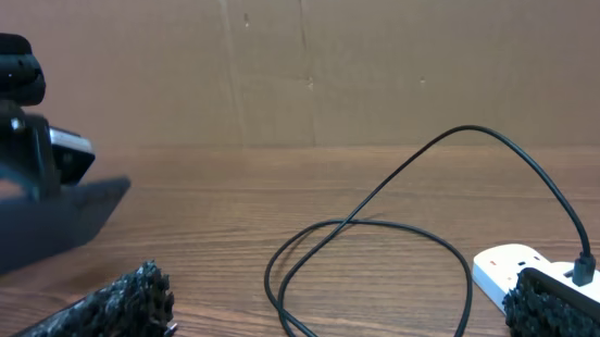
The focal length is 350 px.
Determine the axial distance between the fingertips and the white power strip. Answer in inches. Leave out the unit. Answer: 6.9
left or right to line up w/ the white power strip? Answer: right
